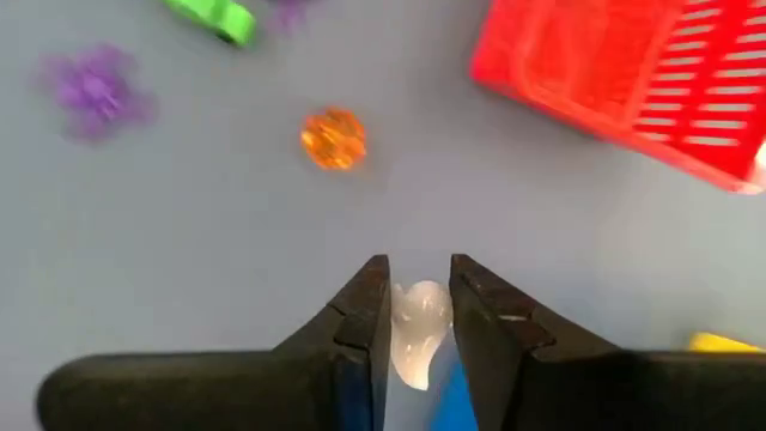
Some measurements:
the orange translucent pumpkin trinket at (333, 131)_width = 2.3 cm.
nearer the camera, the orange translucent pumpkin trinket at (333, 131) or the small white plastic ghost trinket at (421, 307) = The small white plastic ghost trinket.
